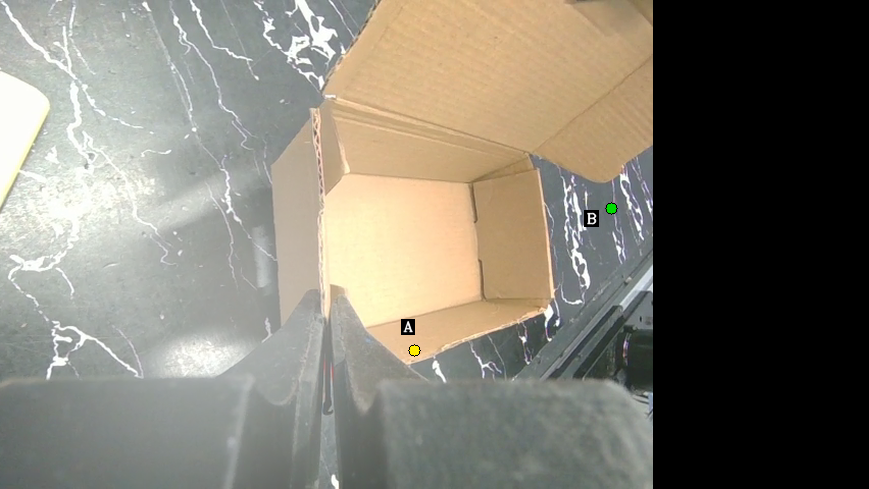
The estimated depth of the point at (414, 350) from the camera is 0.209 m.
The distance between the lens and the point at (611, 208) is 0.476 m.
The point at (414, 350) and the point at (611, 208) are 0.392 m apart.
